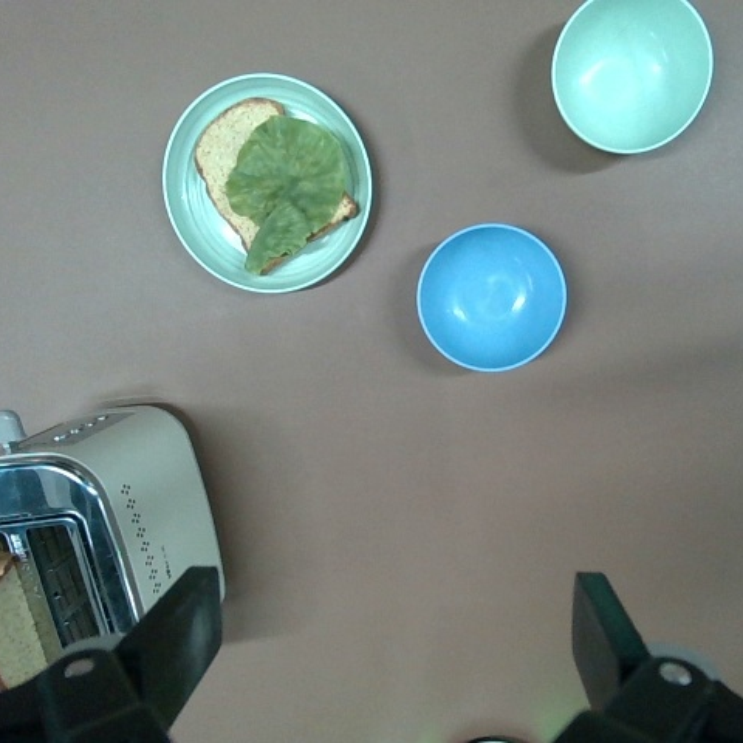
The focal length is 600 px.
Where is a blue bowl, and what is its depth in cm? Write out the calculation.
Position in the image: (493, 296)
Edges: (417, 297), (567, 297)
Size in the image = 567 - 417 = 150 px
Physical size ≈ 14.0 cm
Distance from the camera = focal length * physical size / size in the image = 600 * 14.0 / 150 = 56.0 cm
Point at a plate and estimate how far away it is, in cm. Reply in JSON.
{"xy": [316, 118], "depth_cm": 55.8}
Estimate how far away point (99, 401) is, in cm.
63.5
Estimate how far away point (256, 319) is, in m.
0.612
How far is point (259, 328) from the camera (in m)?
0.614
